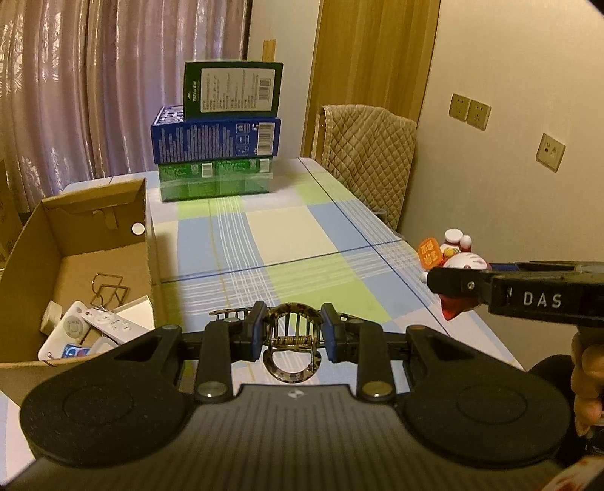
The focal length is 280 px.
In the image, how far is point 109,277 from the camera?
1.312ft

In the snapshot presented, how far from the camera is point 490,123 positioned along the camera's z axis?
2.330ft

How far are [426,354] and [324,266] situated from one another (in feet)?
1.389

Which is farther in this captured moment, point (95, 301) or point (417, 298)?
point (417, 298)

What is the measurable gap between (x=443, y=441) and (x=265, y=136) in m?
0.623

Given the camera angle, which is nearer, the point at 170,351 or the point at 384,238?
the point at 170,351

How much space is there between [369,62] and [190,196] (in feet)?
2.303

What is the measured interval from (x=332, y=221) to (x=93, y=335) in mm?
513

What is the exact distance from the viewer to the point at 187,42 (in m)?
1.126

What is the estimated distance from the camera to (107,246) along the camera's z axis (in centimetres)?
44.6

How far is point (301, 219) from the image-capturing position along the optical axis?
2.001 ft

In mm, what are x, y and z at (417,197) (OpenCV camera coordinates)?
(512, -176, 1099)

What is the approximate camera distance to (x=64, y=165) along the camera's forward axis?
3.931ft

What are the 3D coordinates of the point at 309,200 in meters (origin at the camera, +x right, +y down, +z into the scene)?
(0.034, -0.094, 0.682)

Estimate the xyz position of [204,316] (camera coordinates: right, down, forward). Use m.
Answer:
(-0.130, 0.110, 0.377)

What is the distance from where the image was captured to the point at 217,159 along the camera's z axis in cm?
58.9

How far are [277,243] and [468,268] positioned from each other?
0.405m

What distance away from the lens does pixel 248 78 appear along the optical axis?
0.502m

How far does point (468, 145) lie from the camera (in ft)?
2.690

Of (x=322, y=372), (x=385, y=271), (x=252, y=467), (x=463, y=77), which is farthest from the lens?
(x=463, y=77)

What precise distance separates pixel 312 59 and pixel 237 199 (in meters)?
0.491

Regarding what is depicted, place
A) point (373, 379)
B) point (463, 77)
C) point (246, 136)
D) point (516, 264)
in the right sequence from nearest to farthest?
1. point (373, 379)
2. point (516, 264)
3. point (246, 136)
4. point (463, 77)

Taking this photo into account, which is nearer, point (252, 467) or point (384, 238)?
point (252, 467)
